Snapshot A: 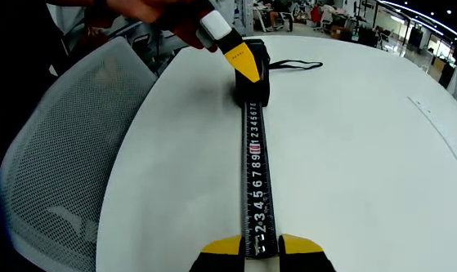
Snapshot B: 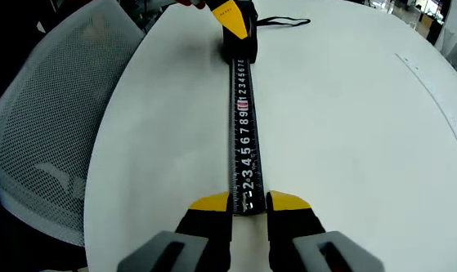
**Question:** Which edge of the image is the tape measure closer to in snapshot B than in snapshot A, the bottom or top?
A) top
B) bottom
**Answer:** A) top

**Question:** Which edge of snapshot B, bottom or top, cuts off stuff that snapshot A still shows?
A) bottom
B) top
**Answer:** B) top

